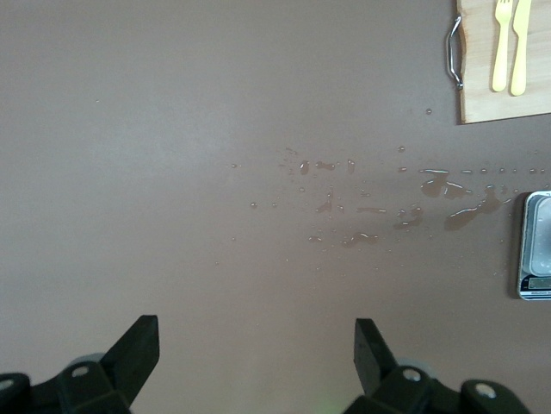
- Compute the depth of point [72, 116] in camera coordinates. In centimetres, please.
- 59 centimetres
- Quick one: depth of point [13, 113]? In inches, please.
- 23 inches
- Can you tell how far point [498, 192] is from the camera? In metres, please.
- 0.60 metres
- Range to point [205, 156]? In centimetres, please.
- 60 centimetres
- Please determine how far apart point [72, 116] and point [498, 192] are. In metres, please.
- 0.78 metres
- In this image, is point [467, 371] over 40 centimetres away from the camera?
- Yes
